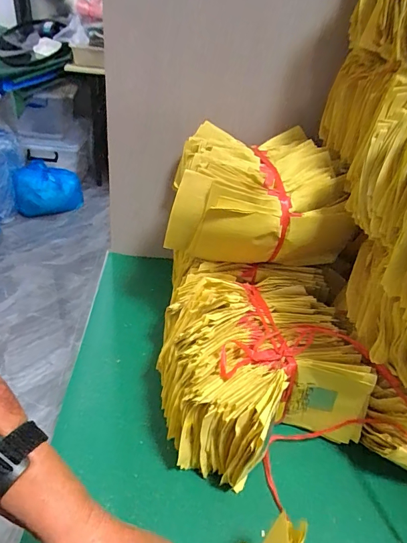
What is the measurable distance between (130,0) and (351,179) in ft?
1.15

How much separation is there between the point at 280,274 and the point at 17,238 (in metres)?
1.93

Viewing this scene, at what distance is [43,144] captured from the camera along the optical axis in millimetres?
2531

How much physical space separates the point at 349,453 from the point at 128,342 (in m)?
0.35

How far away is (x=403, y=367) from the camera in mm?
419

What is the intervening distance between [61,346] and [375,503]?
54.27 inches

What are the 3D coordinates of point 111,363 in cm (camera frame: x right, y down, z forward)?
(-14.0, 14.0, 59.2)

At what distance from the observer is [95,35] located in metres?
2.13

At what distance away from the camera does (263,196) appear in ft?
1.61

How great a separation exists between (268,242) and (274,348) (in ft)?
0.45

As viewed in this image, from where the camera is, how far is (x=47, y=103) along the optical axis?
8.125 ft

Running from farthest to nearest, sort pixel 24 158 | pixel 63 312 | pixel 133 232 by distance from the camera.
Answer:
pixel 24 158 > pixel 63 312 > pixel 133 232

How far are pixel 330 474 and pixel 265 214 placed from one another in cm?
33.7

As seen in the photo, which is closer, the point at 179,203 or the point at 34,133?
the point at 179,203

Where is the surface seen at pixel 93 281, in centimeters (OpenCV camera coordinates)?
(-55.9, 4.9, 197.5)

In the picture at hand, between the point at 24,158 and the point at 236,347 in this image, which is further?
the point at 24,158

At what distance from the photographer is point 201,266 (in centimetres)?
55.9

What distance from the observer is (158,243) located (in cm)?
78.2

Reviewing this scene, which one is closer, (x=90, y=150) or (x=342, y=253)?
(x=342, y=253)

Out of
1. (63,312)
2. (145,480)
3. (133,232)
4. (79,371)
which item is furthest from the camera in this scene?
(63,312)

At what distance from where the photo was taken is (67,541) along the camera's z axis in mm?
269

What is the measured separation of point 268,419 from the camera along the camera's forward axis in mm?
391

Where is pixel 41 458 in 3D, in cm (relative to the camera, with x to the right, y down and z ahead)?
(-12.1, 13.9, 28.9)
